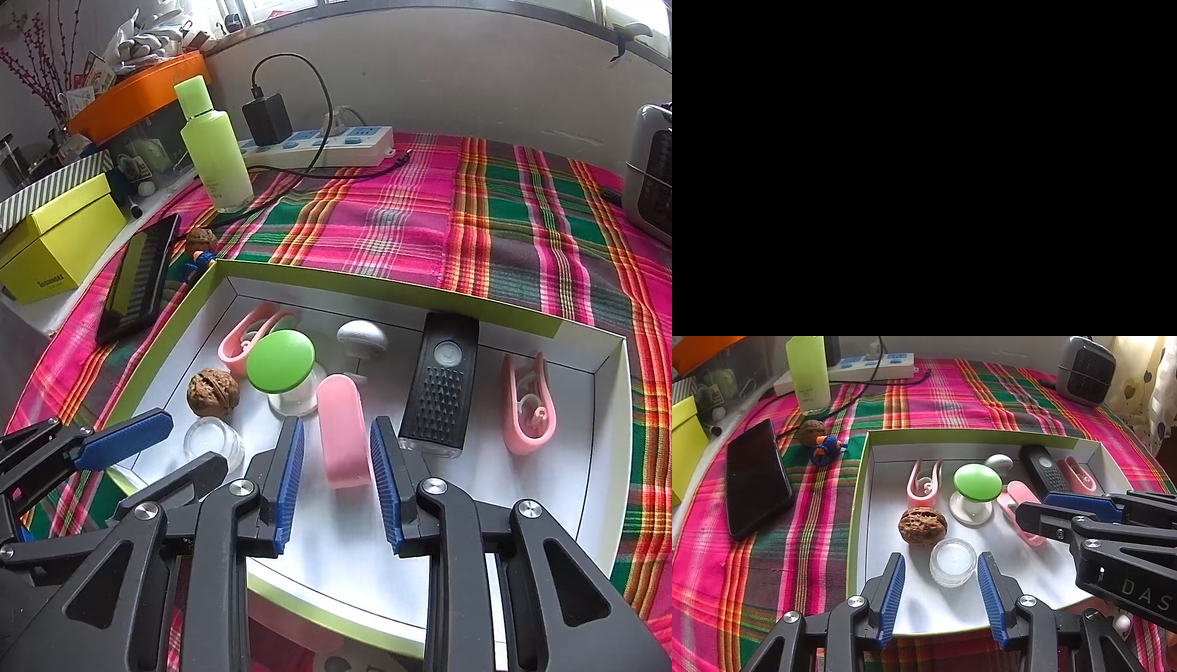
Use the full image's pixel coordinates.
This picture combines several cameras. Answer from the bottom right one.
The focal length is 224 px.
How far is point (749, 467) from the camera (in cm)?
16.6
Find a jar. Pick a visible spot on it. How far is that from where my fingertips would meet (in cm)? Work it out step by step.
Where the fingertips would meet: pixel (940, 560), depth ≈ 13.1 cm
Jar: pixel (952, 562), depth ≈ 12.5 cm
Forward = object depth - fingertip depth = 12.5 - 13.1 = -0.6 cm
Right of the fingertips ≈ 0.7 cm
Down from the fingertips ≈ 0.0 cm
Total distance = √(forward² + right² + down²) = √((-0.6)² + 0.7² + 0.0²) = 0.9 cm
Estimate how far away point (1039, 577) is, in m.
0.140
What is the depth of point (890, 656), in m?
0.104
